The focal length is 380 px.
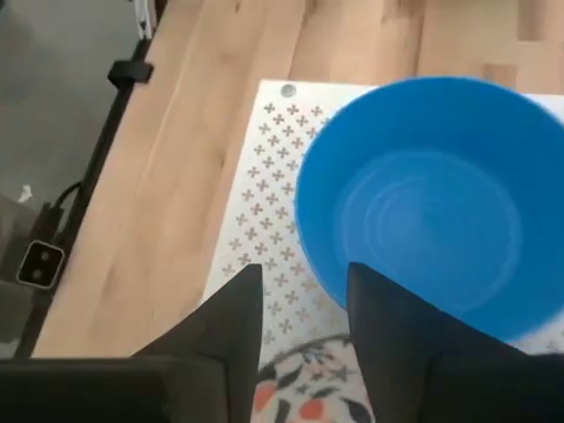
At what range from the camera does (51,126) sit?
160.9 centimetres

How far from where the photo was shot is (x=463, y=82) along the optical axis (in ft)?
0.57

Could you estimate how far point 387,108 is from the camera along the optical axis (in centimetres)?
18.7

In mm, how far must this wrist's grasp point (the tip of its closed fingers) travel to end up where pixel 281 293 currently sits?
110

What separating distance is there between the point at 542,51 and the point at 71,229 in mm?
531

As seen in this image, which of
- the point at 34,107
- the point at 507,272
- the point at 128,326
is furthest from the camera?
the point at 34,107

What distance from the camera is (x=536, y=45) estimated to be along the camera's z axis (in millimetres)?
391

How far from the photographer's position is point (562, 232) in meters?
0.16

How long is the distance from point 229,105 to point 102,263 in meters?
0.22

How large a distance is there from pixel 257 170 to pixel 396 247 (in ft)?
0.33

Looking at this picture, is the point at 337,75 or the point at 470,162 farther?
the point at 337,75

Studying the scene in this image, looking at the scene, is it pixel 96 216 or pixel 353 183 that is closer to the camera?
pixel 353 183

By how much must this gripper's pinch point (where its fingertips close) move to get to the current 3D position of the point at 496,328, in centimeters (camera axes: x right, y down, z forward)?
(7.6, 2.6, 4.0)

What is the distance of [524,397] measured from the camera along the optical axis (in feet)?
0.14

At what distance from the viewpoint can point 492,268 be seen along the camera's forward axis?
0.18 metres

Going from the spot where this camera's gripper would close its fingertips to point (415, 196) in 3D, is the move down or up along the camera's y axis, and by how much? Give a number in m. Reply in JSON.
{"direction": "up", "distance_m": 0.027}

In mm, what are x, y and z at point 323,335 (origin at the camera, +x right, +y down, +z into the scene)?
(22, 66, 204)

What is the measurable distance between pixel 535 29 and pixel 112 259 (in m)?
0.50

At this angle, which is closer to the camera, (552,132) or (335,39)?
(552,132)

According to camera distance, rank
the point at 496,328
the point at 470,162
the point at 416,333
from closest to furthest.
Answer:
1. the point at 416,333
2. the point at 496,328
3. the point at 470,162

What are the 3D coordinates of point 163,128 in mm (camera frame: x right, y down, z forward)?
(-139, -97, 442)

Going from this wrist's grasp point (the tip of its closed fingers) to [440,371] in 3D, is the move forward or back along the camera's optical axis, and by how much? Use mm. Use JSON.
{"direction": "back", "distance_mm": 50}

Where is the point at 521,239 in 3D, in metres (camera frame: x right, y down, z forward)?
(0.111, 0.013, 0.180)

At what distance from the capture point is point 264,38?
0.46 meters

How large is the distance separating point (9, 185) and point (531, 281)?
1855 mm

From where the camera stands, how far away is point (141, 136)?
0.45 meters

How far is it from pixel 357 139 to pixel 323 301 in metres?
0.09
